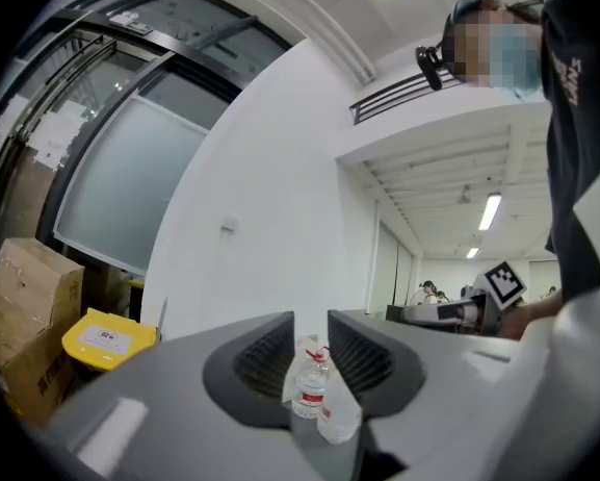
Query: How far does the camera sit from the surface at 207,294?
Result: Maybe 847 mm.
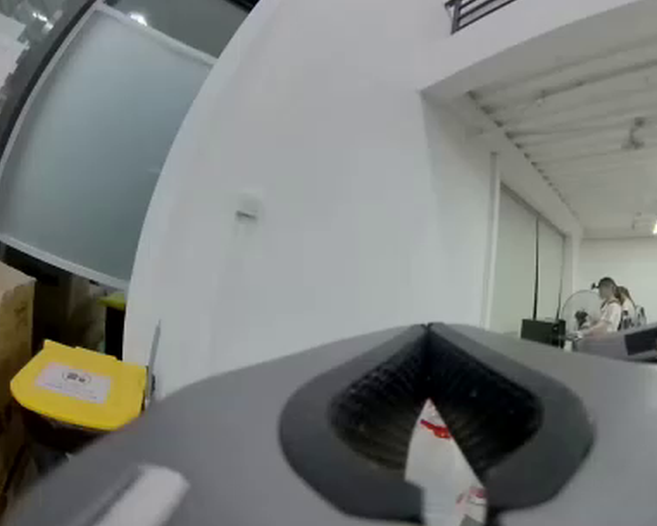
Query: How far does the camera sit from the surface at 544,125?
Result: Maybe 1530 mm.
